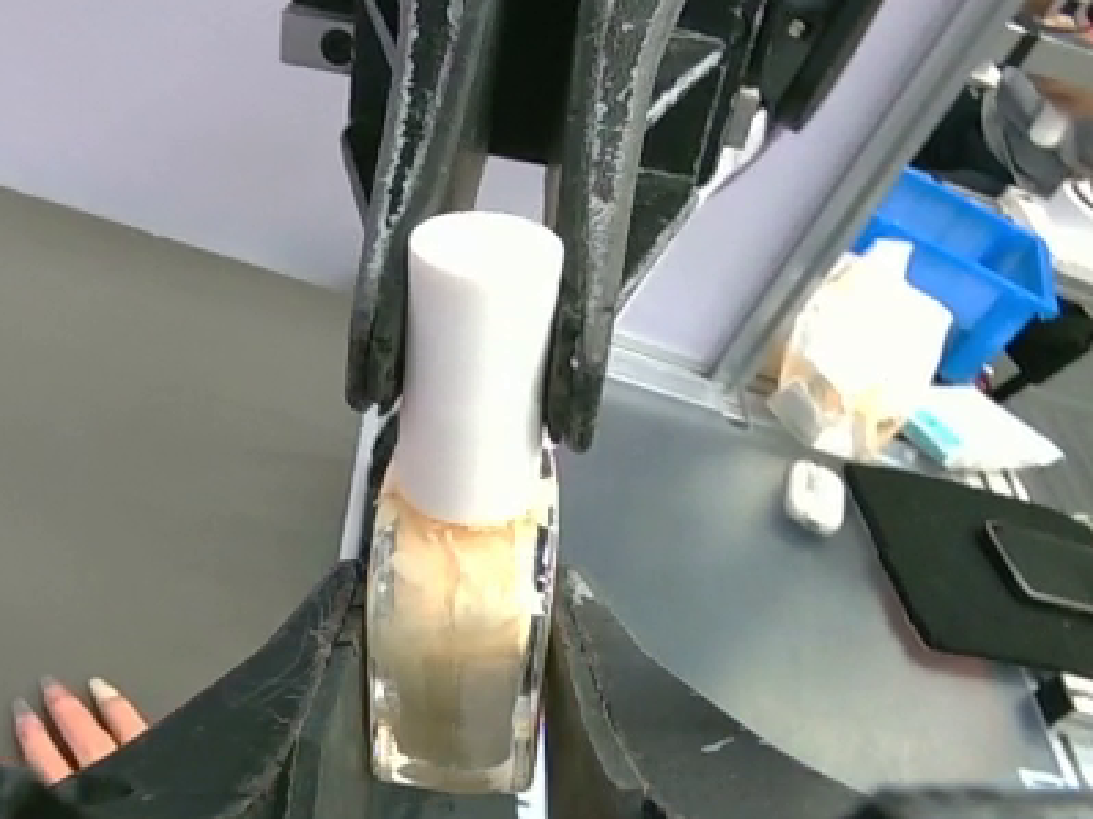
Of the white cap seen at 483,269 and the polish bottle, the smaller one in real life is the white cap.
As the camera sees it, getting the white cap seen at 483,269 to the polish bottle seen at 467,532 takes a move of 0.1 centimetres left, 2.6 centimetres down and 1.1 centimetres forward.
